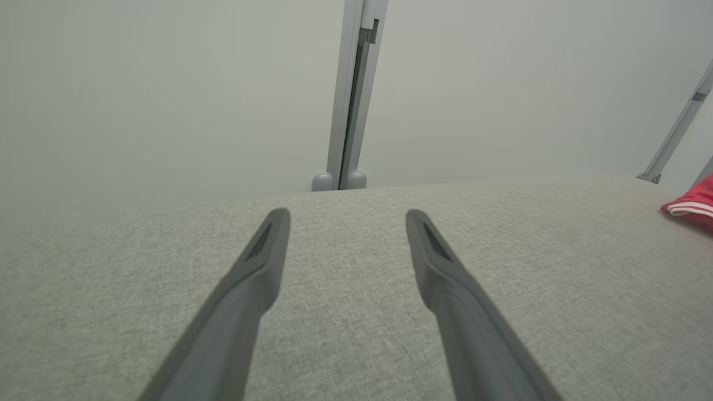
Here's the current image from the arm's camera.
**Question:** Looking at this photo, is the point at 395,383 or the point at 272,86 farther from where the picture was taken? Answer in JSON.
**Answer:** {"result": "point at 272,86"}

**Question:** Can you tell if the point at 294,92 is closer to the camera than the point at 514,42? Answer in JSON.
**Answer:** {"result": true}

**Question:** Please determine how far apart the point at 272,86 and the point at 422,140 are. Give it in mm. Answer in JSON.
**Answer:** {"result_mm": 308}

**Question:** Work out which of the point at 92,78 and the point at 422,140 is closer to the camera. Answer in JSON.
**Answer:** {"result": "point at 92,78"}

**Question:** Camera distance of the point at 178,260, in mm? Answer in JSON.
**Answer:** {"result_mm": 184}

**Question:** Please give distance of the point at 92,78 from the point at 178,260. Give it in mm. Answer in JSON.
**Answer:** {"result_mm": 343}

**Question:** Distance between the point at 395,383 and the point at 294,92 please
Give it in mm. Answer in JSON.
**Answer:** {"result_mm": 437}

